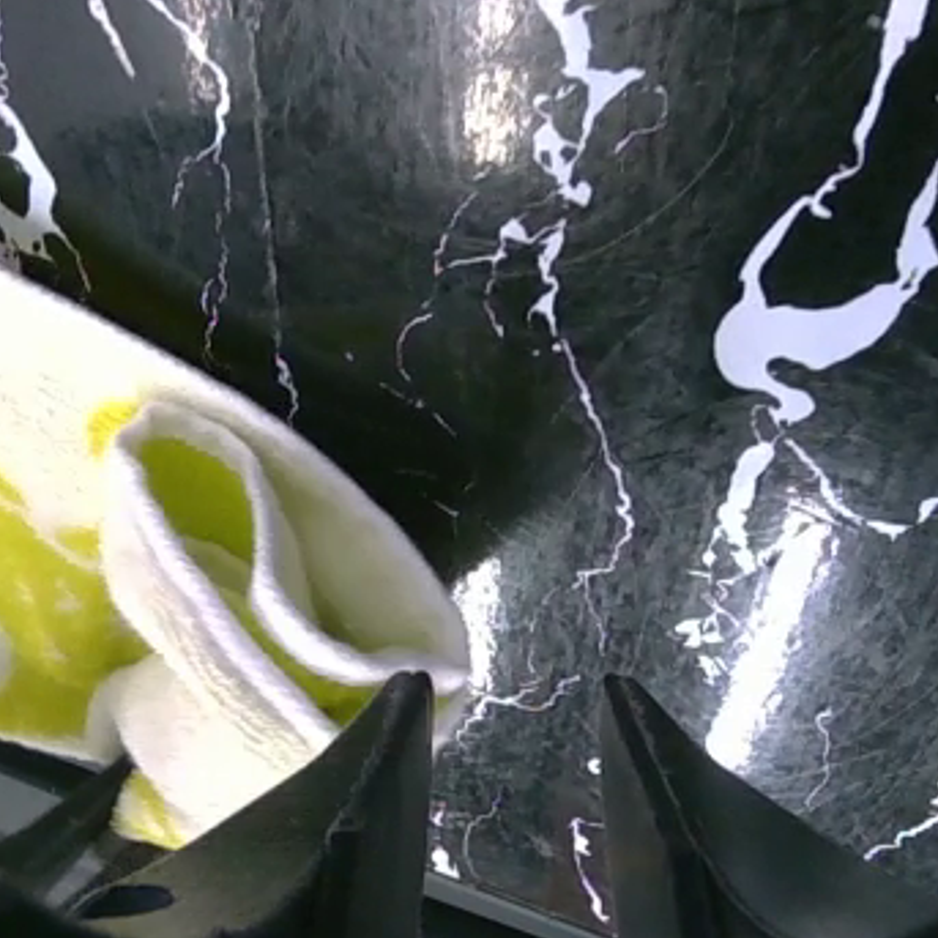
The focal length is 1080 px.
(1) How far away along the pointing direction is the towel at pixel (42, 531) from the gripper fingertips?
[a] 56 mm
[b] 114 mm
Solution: [a] 56 mm
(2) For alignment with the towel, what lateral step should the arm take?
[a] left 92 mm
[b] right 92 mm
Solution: [a] left 92 mm
